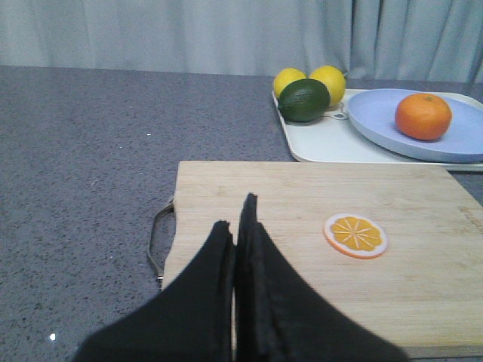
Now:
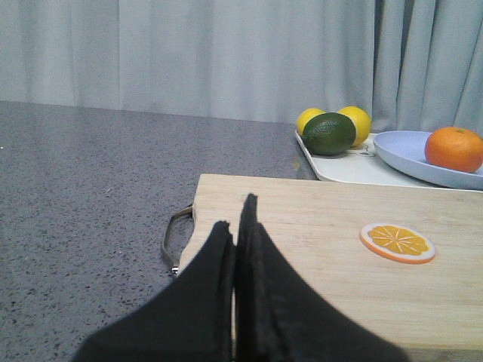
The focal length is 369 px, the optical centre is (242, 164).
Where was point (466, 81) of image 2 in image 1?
[445, 28]
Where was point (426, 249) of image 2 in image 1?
[380, 242]
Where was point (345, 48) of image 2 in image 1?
out of view
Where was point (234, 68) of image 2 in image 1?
[209, 20]
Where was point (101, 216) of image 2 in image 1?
[89, 216]
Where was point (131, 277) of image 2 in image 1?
[123, 284]
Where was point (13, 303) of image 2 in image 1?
[24, 319]
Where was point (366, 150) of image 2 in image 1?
[341, 111]
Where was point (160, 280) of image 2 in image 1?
[148, 286]
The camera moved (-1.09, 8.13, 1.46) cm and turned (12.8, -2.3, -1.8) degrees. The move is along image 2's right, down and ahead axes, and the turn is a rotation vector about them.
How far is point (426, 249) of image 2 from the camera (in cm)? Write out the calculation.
In image 1: (380, 242)
Lens distortion: small
Corrected for the turn = (380, 242) rotated by (-12.8, 2.3, 1.8) degrees = (405, 341)
Shift in y = 341 − 249 = 92 px
Pixels from centre = 341 − 164 = 177 px
Depth = (focal length × move down − pixels from centre × move ahead) / shift = (369 × 8.13 − 177 × 1.46) / 92 = (2999.97 − 258.42) / 92 = 2741.55 / 92 = 29.8 cm
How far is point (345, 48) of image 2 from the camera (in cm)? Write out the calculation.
In image 1: out of view, so can't triangulate
Depth ≈ 73.9 cm
